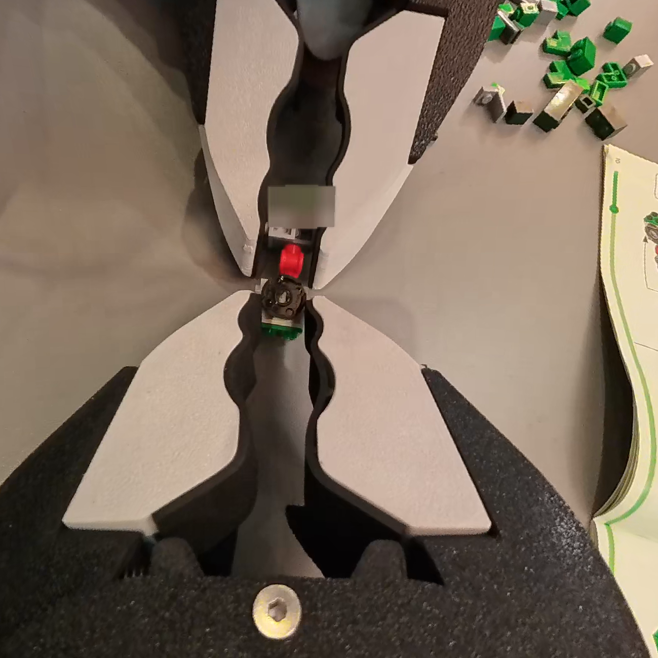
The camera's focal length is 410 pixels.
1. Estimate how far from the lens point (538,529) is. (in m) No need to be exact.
about 0.07m
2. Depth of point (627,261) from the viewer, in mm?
about 218mm
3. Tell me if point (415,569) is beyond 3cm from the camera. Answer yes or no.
yes
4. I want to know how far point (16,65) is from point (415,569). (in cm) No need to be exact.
about 24cm
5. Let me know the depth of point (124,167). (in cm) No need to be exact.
about 17cm
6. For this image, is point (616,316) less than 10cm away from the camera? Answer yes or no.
no
